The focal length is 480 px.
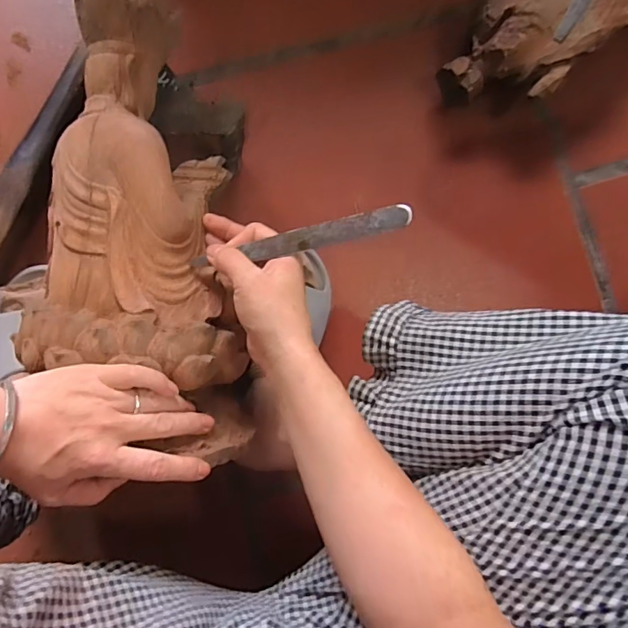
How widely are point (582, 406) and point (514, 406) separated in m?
0.04

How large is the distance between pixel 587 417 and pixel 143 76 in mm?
421

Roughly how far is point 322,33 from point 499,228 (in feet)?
1.16

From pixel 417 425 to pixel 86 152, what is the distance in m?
0.34

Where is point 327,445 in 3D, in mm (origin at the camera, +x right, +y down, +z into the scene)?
(7, 90, 346)

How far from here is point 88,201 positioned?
37.1cm

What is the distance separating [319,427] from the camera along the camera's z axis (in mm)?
348

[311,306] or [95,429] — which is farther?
[311,306]

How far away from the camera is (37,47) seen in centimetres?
56.7

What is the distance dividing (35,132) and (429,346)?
1.624 feet

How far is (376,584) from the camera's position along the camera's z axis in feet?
1.09

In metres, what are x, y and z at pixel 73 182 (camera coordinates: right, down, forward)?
(-0.199, -0.108, 0.376)

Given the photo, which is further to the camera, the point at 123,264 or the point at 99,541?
the point at 99,541

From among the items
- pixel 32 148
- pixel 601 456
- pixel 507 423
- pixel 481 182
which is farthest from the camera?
pixel 481 182

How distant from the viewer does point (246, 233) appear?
38.7 cm

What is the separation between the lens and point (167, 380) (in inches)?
14.00

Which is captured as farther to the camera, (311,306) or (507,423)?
(311,306)

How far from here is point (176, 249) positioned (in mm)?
383

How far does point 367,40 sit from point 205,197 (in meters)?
0.38

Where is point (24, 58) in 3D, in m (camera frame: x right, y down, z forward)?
(-0.368, -0.323, 0.564)

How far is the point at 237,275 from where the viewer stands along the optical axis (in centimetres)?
35.1

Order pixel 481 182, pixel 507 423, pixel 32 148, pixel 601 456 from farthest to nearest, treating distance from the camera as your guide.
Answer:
pixel 481 182 > pixel 32 148 > pixel 507 423 > pixel 601 456

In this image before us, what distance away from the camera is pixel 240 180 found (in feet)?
1.94
